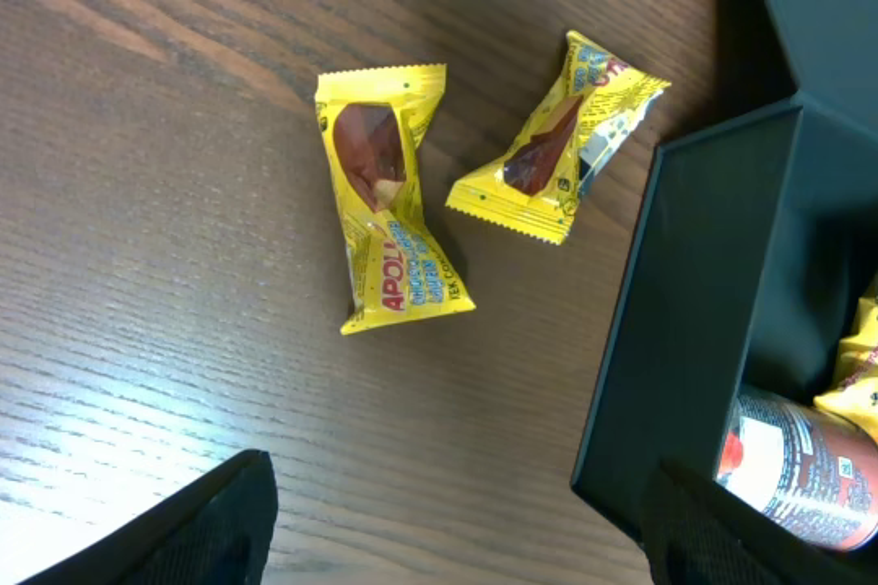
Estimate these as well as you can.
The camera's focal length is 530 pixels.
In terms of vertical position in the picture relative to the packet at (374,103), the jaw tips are further down.
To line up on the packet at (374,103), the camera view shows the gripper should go up.
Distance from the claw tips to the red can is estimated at 19.2 cm.
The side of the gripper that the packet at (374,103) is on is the left.
